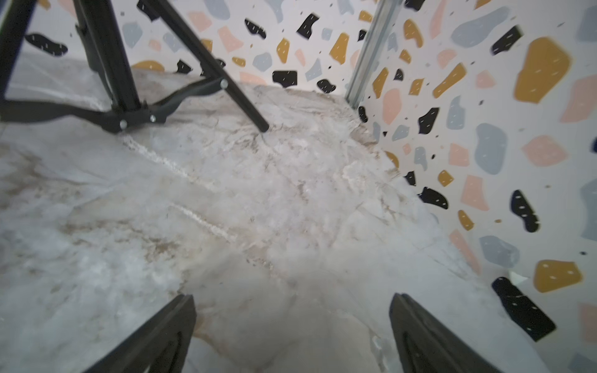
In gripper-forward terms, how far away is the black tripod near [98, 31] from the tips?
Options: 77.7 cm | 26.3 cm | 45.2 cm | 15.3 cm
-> 15.3 cm
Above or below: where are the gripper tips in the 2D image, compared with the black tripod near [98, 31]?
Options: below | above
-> below
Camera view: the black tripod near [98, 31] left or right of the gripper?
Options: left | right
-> left
